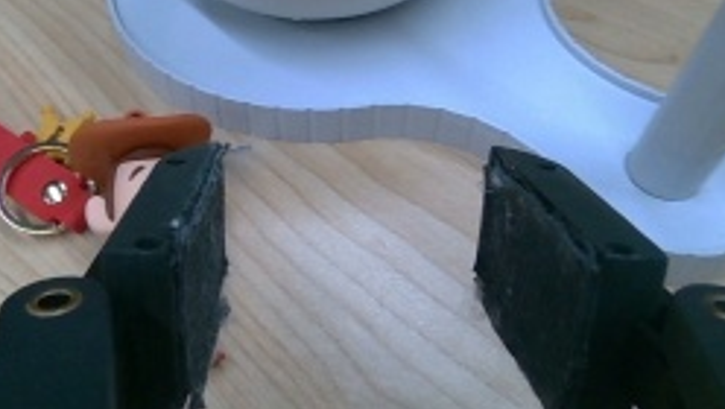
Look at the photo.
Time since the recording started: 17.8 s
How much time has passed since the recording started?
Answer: 17.8 seconds
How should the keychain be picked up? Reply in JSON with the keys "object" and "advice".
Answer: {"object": "keychain", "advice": "Move the open jaws over the figure, close them gently on its body, and lift slowly so the metal ring does not snag."}
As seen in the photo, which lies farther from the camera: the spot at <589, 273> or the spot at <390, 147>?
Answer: The spot at <390, 147>
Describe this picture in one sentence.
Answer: A black two-jawed gripper is open above a light wooden surface, with a small figure keychain wearing a brown hat on the left and a pale, curvy-edged object with a post behind it.
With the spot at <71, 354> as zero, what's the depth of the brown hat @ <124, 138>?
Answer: ~0.105 meters
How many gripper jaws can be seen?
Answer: There are two gripper jaws in view.
